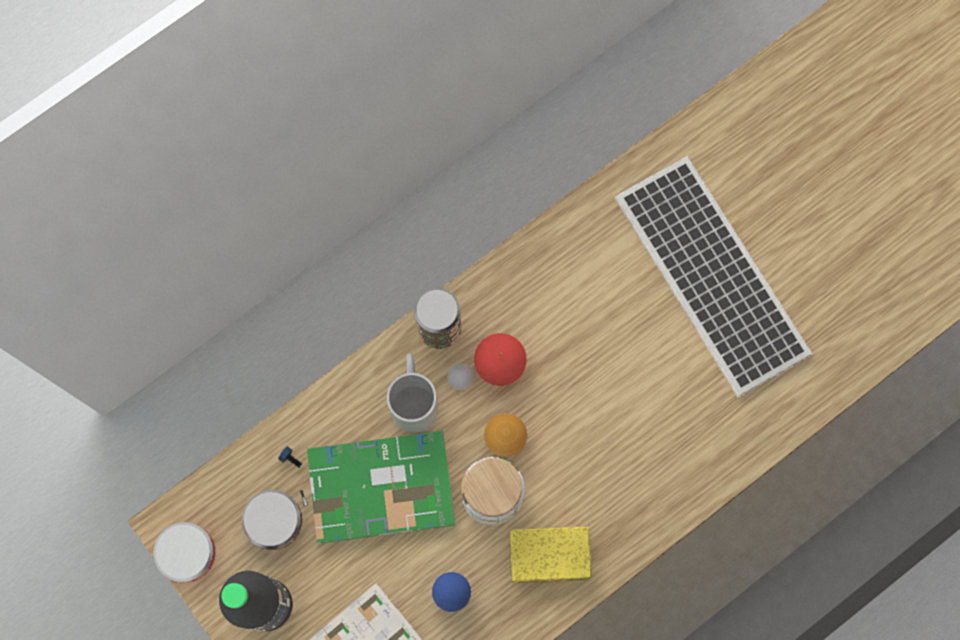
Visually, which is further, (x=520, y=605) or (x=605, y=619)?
(x=605, y=619)

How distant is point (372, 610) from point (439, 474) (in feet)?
0.713

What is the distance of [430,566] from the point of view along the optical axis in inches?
87.78

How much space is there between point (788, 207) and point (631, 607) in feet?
3.050

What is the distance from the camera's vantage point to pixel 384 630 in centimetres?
220.0

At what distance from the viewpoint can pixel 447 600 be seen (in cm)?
216.6

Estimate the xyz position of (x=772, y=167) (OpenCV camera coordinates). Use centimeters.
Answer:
(45.1, -23.5, 236.3)

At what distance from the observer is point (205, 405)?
2.997m

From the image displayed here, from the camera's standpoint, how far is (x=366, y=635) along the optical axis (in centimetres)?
219.8

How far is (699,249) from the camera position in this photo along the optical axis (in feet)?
7.600

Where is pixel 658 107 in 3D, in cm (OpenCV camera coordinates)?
(36.5, -43.4, 313.1)

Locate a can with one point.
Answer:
(184, 552)

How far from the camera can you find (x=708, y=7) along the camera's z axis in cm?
317.9

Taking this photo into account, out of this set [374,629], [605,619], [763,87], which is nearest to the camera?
[374,629]

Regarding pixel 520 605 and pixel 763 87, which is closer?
pixel 520 605

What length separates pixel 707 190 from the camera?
2340 mm

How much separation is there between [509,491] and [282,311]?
3.353ft

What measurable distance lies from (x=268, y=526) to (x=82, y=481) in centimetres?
88.8
